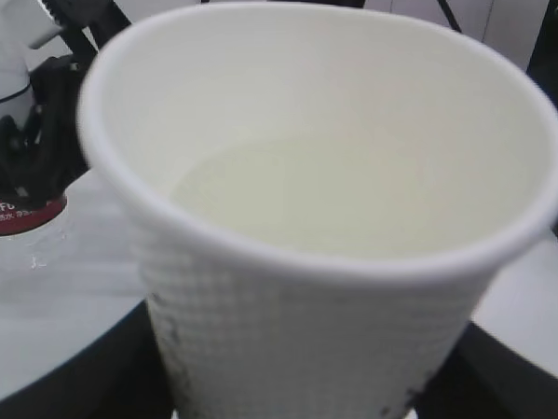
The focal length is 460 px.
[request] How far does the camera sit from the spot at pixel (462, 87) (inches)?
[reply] Approximately 4.0 in.
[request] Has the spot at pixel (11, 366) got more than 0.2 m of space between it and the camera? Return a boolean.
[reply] true
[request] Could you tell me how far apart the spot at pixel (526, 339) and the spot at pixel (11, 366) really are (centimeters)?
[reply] ~32.0 cm
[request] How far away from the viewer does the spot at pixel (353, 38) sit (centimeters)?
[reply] 11.4 cm or so.
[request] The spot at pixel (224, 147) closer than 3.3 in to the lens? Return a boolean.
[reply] false
